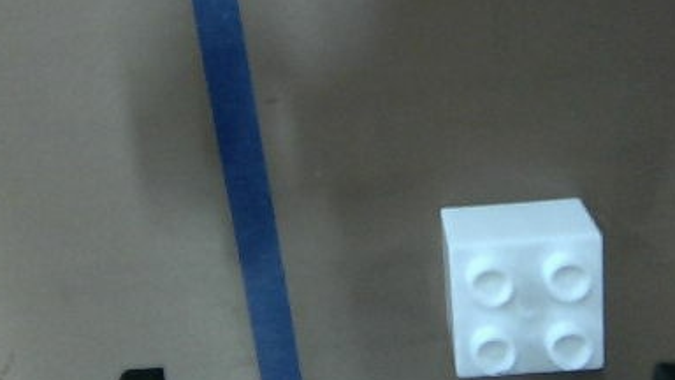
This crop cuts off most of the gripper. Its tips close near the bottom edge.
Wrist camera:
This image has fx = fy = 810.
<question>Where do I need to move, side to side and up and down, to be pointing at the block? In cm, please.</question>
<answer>right by 2.3 cm, up by 1.5 cm</answer>
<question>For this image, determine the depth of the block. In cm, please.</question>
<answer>16.7 cm</answer>
